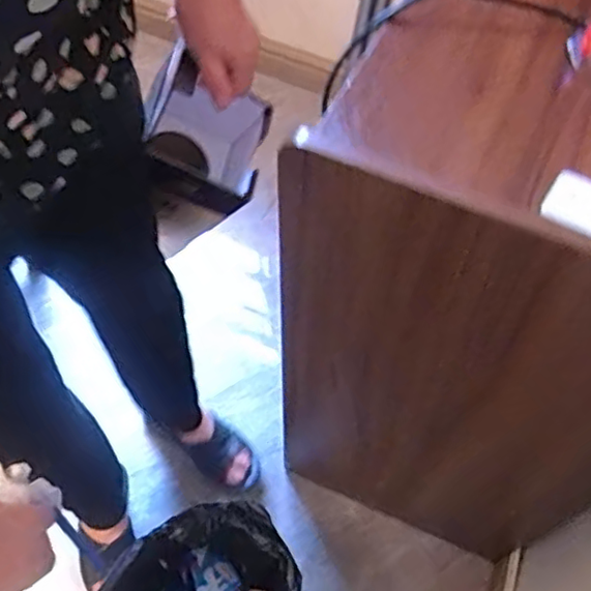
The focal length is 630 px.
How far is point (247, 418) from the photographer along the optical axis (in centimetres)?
115.5

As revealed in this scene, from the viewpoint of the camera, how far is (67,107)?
49.0cm

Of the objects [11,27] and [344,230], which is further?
[344,230]

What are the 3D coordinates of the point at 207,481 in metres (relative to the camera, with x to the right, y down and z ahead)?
(-0.155, 0.336, 1.140)

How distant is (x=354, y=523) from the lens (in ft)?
3.586

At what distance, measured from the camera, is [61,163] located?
51.6 cm

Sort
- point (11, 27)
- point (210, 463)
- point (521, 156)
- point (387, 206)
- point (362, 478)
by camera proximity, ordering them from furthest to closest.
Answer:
point (210, 463), point (362, 478), point (521, 156), point (387, 206), point (11, 27)

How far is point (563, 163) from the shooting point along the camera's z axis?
525 mm

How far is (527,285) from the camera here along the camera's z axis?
465 millimetres

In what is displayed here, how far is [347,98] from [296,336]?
0.250m

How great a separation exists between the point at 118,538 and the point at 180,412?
0.702ft

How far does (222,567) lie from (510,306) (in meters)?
0.542

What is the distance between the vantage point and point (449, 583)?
1.025 meters

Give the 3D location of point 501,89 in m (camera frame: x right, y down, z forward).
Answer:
(0.193, -0.191, 0.579)

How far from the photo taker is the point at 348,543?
3.573 ft

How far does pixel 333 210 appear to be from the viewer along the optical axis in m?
0.496

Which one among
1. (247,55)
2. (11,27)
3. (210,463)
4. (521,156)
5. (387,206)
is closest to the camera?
(11,27)

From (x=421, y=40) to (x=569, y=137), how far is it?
0.575 ft

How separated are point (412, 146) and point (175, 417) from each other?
71.1cm

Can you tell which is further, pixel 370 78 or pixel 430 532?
pixel 430 532

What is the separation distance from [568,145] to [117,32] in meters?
0.384

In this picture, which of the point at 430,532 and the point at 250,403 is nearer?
the point at 430,532

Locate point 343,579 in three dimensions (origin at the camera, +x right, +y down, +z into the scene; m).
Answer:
(0.084, 0.491, 1.075)
